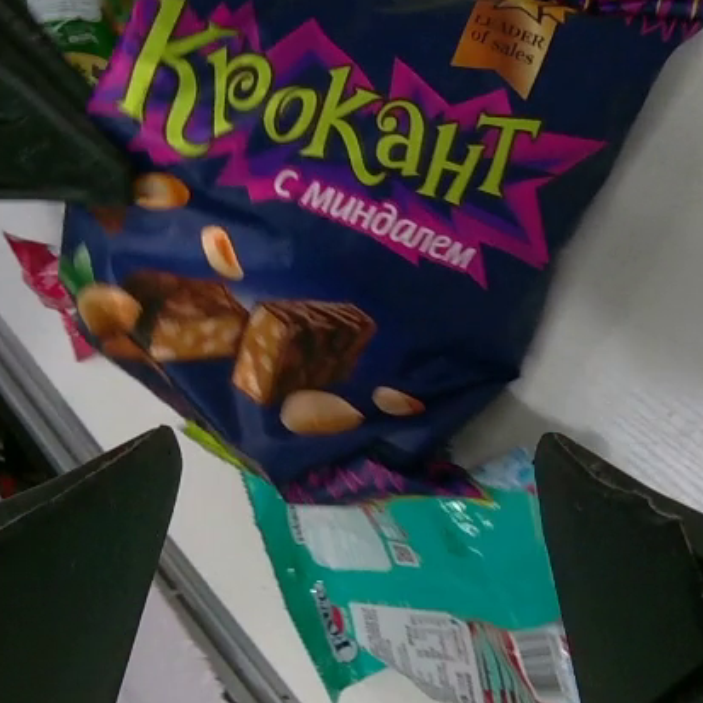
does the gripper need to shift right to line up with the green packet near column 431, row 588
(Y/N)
Y
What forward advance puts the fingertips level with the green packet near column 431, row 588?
Along the gripper's pointing direction, the green packet near column 431, row 588 lies ahead of the fingertips by 0.023 m.
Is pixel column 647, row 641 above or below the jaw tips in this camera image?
Pixel column 647, row 641 appears below the jaw tips in the camera image.
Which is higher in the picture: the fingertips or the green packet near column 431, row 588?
The fingertips are higher in the picture.
